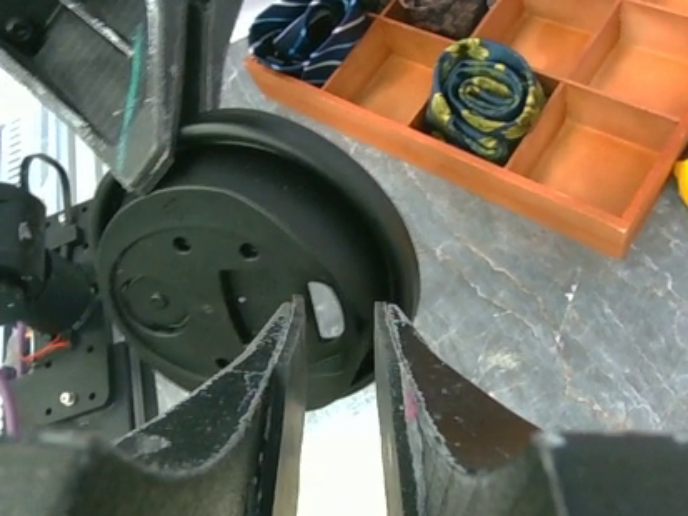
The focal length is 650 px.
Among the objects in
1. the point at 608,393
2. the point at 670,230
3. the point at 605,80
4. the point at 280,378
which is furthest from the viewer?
the point at 605,80

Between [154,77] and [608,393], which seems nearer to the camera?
[154,77]

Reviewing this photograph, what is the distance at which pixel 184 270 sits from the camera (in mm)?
155

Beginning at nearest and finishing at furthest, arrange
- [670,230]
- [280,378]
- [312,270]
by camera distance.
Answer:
[280,378] → [312,270] → [670,230]

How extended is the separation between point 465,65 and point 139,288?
1.247ft

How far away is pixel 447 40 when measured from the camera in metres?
0.51

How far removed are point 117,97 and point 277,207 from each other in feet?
0.18

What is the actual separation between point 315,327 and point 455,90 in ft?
1.20

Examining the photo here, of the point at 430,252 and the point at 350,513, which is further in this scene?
the point at 430,252

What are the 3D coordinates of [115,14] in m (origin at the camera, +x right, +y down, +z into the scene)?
(-0.060, -0.064, 0.168)

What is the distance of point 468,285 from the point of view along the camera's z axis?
47.0cm

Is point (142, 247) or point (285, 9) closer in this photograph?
point (142, 247)

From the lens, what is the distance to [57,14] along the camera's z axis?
0.18m

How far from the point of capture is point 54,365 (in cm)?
53.6

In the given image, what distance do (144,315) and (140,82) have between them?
5.9cm

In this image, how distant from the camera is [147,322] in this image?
6.74 inches

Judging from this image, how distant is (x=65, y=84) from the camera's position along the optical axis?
17.0cm

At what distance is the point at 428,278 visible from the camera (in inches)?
18.96

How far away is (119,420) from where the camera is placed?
1.667 ft

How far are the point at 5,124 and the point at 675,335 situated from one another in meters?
0.68

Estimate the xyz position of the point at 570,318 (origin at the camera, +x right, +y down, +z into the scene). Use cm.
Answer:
(15.2, 4.1, 43.9)

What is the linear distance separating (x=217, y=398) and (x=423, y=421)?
0.03 meters

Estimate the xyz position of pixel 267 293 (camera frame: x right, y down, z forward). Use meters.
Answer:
(-0.018, 0.008, 0.152)
